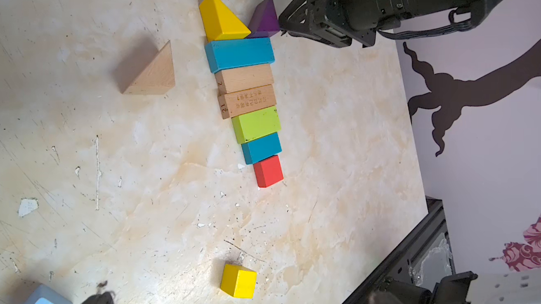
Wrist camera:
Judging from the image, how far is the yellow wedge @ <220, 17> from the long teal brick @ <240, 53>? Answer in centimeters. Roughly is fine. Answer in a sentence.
The actual distance between the yellow wedge @ <220, 17> and the long teal brick @ <240, 53> is close to 4 cm.
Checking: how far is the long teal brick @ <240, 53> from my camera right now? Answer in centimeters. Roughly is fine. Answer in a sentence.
Relative to the camera, the long teal brick @ <240, 53> sits at a depth of 31 cm.
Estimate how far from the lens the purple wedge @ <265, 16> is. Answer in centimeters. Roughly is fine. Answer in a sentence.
The distance from the camera to the purple wedge @ <265, 16> is 33 cm.
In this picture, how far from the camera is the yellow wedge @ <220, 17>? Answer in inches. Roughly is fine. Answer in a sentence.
The distance between the lens and the yellow wedge @ <220, 17> is 11 in.
